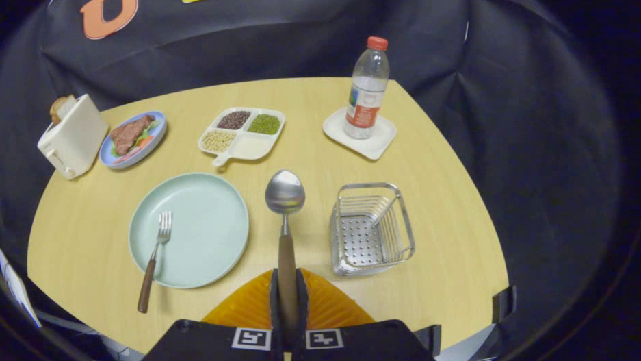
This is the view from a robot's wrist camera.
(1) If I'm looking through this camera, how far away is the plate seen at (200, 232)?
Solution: 287 mm.
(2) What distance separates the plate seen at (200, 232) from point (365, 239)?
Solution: 242 mm.
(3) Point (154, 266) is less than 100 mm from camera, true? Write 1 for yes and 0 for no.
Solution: 0
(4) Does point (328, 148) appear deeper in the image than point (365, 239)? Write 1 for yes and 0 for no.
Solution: 1
